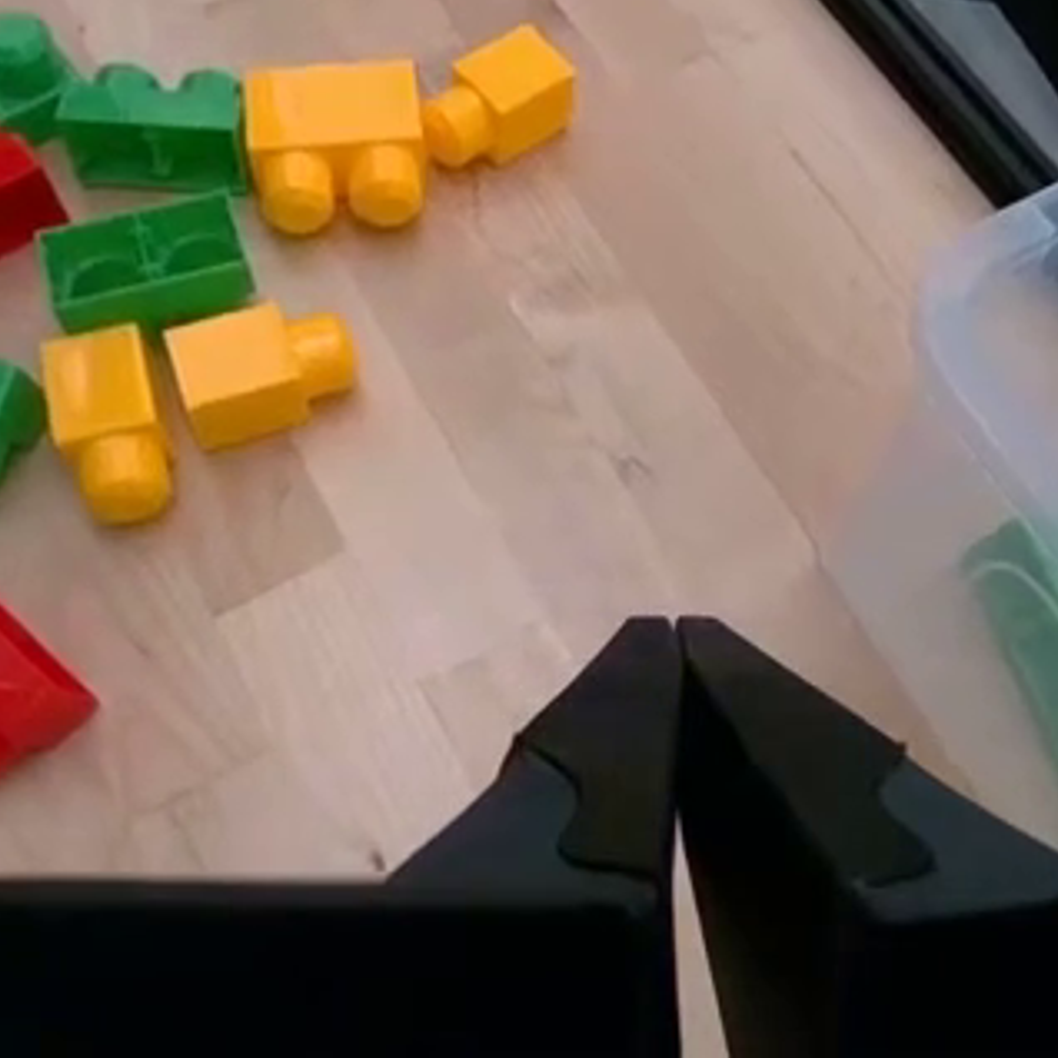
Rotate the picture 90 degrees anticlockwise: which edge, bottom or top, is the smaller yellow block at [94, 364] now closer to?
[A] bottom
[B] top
[A] bottom
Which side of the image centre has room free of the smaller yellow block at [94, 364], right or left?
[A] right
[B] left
[A] right
